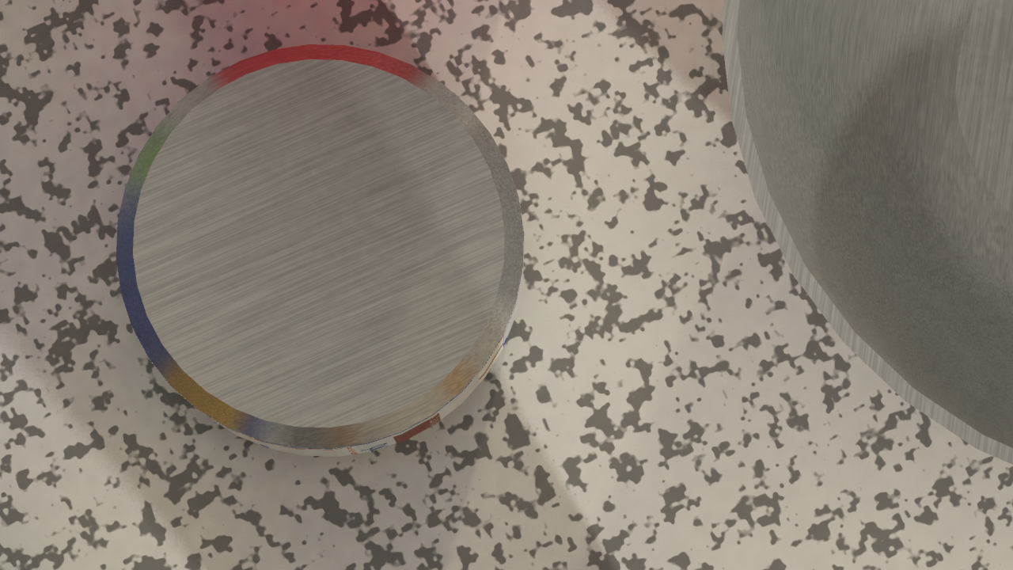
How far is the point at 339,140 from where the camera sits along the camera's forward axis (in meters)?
0.587

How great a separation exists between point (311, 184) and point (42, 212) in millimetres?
71

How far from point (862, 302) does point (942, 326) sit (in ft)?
0.081

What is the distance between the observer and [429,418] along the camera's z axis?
23.16 inches

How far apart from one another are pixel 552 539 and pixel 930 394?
0.098m

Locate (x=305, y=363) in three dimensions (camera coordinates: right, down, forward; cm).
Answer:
(-4.1, 1.6, 58.2)

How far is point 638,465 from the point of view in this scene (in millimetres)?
614

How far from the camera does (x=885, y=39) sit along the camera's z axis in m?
0.616

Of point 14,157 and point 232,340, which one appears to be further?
point 14,157

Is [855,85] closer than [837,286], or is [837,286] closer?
[837,286]

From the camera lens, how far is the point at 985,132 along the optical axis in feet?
2.032

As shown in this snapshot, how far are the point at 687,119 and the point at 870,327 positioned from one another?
7.7 cm

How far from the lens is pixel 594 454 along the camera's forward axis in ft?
2.017

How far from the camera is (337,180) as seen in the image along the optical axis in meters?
0.586

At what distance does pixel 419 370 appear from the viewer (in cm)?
58.2

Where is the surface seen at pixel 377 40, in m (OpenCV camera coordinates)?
(-0.028, -0.054, 0.626)
